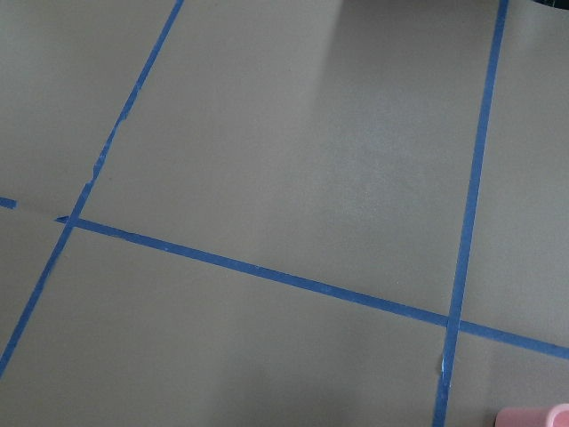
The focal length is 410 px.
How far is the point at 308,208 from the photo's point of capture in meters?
0.423

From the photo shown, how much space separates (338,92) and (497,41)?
0.646 feet

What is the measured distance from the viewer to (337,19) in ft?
1.660

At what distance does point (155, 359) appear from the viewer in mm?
381

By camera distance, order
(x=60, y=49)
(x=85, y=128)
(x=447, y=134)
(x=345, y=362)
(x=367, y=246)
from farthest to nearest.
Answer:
(x=60, y=49)
(x=85, y=128)
(x=447, y=134)
(x=367, y=246)
(x=345, y=362)

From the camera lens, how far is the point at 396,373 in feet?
1.188

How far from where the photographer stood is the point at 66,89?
499 mm

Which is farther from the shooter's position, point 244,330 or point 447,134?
point 447,134

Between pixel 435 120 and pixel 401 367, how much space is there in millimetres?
259

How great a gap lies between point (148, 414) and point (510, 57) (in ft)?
1.745

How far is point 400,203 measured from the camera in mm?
417

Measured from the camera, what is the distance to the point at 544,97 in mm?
448

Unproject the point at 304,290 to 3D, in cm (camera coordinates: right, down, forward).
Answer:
(1.8, 7.5, 39.4)

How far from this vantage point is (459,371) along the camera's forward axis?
359mm

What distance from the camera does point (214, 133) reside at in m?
0.462

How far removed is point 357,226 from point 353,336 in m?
0.107

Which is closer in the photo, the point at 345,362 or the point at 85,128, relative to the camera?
the point at 345,362

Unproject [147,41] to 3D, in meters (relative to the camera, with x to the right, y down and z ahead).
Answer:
(-0.174, -0.215, 0.516)

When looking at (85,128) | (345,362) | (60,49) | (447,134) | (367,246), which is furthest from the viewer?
(60,49)

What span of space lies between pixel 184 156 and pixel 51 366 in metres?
0.244

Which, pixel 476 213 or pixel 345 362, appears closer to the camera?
pixel 345 362

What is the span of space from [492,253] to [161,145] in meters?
0.364

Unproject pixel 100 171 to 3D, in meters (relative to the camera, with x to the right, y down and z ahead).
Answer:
(-0.205, -0.045, 0.456)
